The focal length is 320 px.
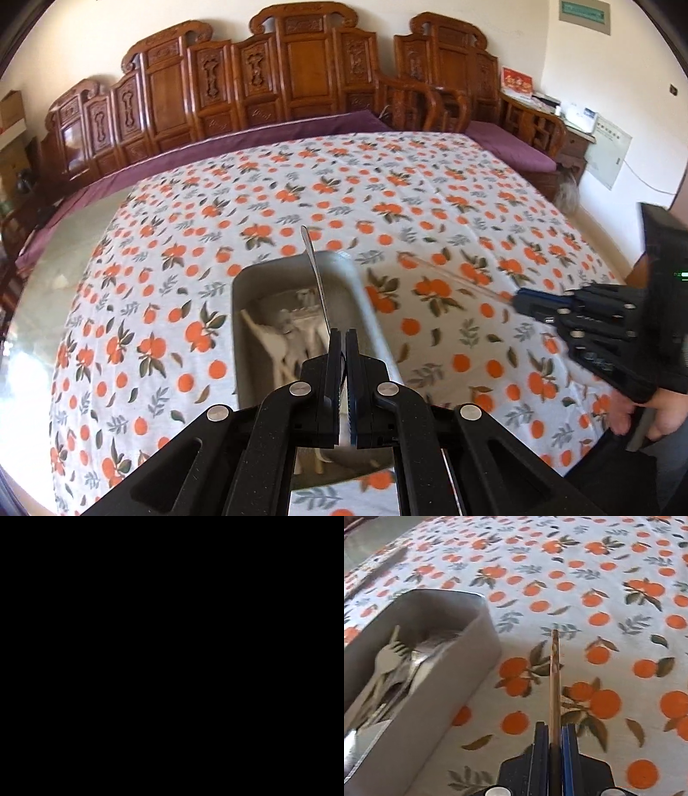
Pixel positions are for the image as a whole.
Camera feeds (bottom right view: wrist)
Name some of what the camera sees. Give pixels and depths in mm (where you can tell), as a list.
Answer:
- grey rectangular tray (459,684): 250 mm
- brown wooden chopstick (554,700)

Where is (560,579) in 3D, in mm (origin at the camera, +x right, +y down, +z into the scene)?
(53, -94, 376)

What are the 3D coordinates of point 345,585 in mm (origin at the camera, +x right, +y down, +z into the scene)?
(-341, -136, 557)

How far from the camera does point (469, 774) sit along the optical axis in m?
0.214

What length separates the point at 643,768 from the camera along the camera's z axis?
0.185 metres

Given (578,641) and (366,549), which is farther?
(366,549)

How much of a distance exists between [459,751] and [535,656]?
4.26 inches

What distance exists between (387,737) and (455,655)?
0.081 m

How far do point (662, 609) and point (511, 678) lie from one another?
16.6cm

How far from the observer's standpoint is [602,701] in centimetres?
23.3

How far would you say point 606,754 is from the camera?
0.658 feet

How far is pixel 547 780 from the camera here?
0.290 feet

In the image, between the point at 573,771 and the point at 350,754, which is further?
the point at 350,754

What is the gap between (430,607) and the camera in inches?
13.02

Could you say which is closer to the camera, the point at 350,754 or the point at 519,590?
the point at 350,754

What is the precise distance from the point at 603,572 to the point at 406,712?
0.914ft

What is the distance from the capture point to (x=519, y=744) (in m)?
0.224

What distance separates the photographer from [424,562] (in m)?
0.520
